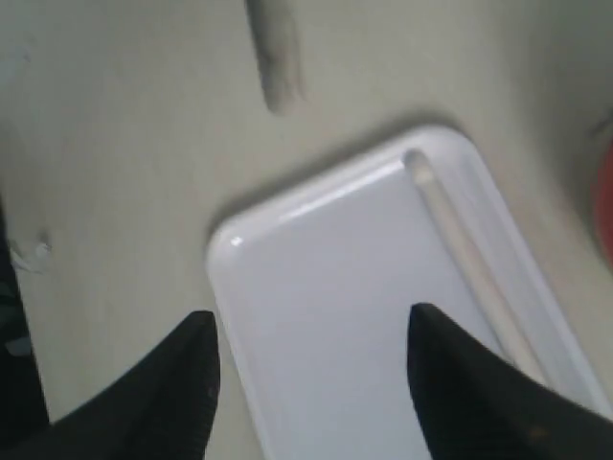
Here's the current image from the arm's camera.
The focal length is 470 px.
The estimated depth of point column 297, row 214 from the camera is 323 millimetres.
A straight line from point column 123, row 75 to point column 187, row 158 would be 94 millimetres long.
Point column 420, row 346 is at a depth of 100 millimetres.
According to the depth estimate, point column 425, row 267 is 295 millimetres from the camera.
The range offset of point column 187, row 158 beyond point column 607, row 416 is 99 millimetres.
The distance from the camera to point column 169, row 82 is 368 millimetres.
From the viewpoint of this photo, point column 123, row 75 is 382 millimetres away.
